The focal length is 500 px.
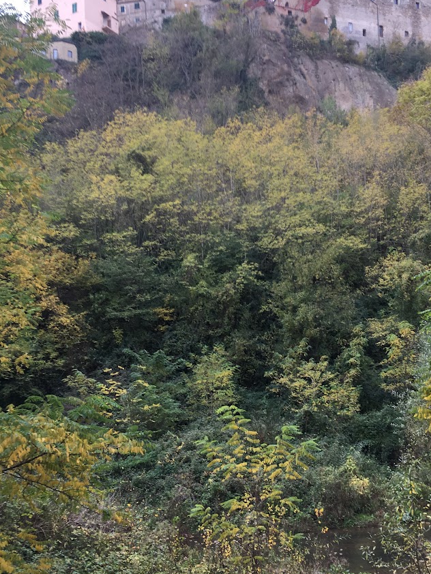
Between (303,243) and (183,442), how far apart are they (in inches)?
296

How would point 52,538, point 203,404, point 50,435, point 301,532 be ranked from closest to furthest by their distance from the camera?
point 50,435
point 52,538
point 301,532
point 203,404

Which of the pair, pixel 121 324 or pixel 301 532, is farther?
pixel 121 324

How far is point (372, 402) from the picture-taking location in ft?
43.3

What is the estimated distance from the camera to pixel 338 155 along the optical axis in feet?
58.9

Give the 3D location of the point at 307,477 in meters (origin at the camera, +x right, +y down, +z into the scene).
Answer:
(1.88, 3.90, 9.90)

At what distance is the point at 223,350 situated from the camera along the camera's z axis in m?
14.7

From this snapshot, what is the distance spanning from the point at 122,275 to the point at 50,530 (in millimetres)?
11101

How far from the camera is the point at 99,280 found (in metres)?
16.2

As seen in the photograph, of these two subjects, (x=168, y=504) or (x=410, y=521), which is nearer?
(x=410, y=521)

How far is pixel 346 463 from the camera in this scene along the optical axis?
1042 cm

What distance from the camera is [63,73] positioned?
33.2 meters

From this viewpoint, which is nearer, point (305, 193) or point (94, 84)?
point (305, 193)

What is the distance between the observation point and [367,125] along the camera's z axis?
21.3m

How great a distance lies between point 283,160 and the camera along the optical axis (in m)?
18.1

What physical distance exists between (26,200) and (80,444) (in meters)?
3.04

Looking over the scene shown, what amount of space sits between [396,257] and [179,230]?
723cm

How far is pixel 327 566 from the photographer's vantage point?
6889mm

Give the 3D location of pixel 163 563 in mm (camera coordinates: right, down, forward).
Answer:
(-628, 3321, 5809)

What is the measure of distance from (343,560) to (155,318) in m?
10.6

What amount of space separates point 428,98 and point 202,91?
17.5 m

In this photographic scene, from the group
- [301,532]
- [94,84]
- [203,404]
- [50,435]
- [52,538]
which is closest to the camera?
[50,435]

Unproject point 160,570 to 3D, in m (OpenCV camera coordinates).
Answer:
(-0.65, 3.35, 5.71)
